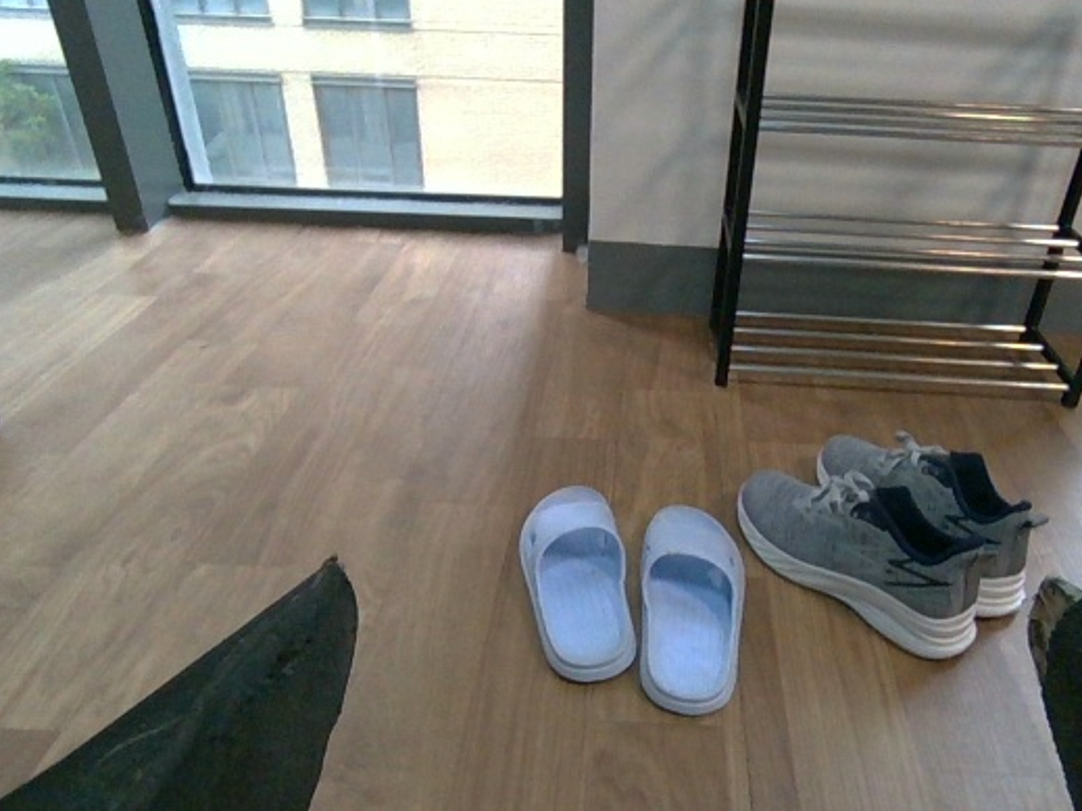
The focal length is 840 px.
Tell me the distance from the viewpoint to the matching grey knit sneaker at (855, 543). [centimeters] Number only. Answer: 77.8
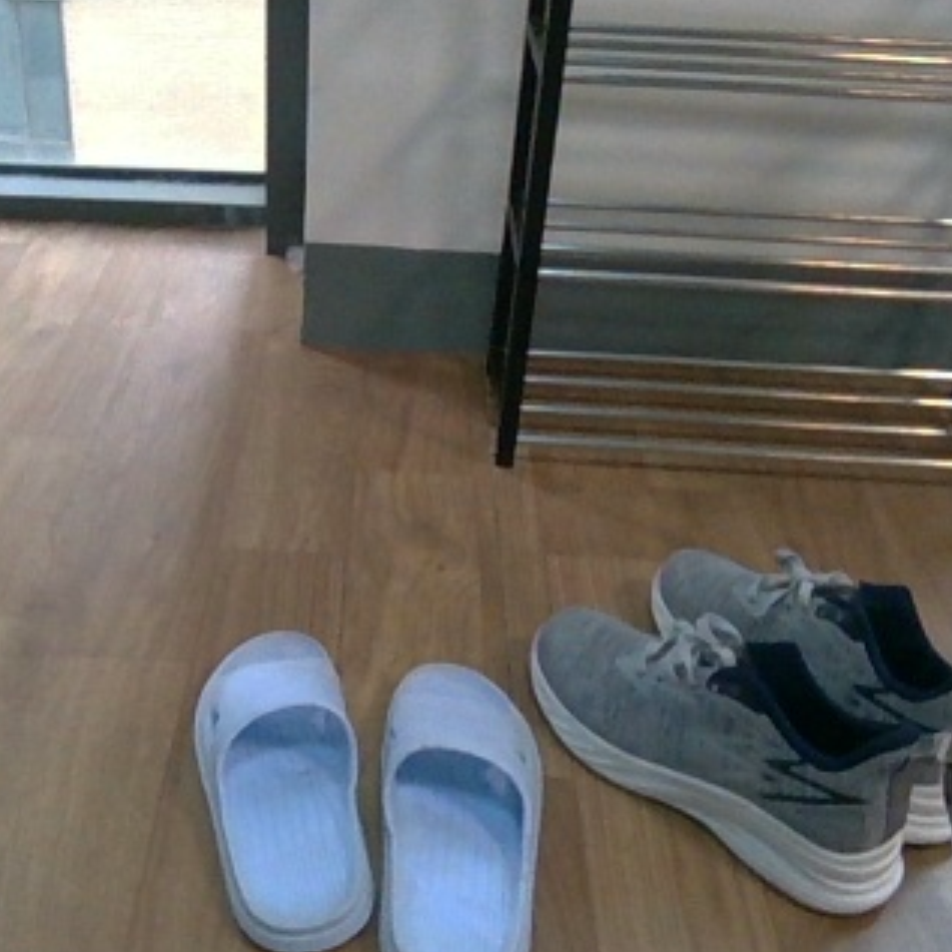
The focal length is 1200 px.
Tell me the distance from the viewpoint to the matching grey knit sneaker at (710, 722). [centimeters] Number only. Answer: 73.0
